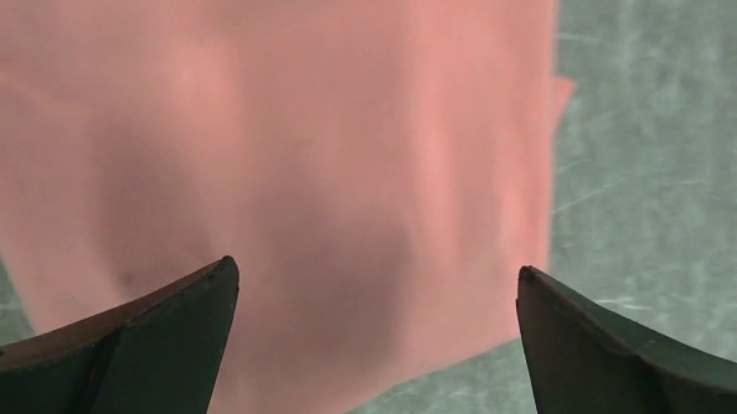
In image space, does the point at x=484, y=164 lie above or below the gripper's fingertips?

above

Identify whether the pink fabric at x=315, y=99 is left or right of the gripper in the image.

left

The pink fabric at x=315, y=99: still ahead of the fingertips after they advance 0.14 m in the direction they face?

no

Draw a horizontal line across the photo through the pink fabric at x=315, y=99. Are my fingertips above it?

no

